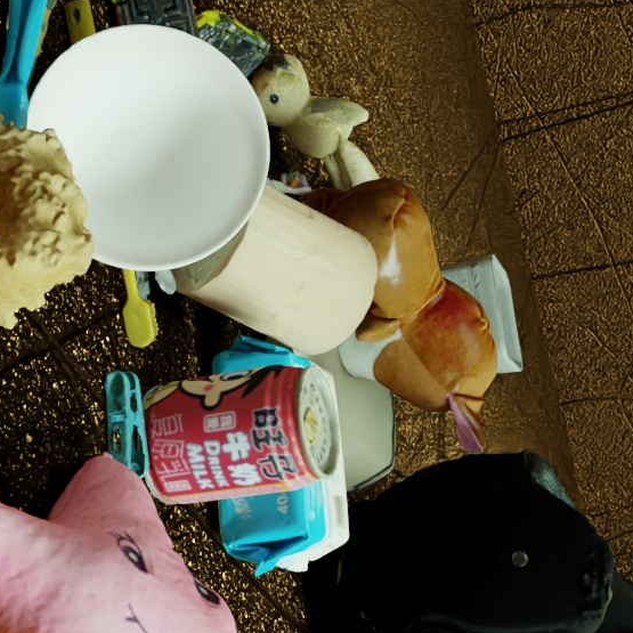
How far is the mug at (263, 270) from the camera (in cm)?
64.4
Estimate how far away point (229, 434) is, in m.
0.53
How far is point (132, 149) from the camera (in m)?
0.49
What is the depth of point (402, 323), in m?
0.70
